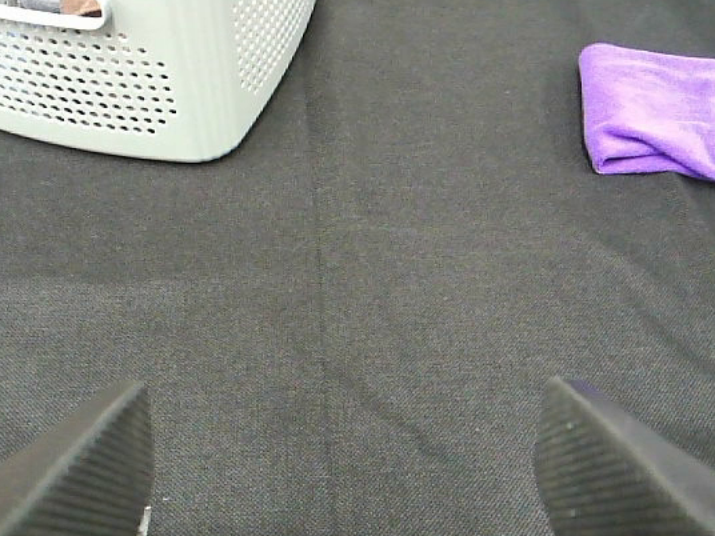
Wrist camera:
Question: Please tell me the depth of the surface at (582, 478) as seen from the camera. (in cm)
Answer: 10.3

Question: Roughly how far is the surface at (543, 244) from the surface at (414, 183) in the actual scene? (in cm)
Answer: 9.6

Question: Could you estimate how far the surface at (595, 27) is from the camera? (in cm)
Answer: 57.5

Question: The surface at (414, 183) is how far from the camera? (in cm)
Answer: 45.3

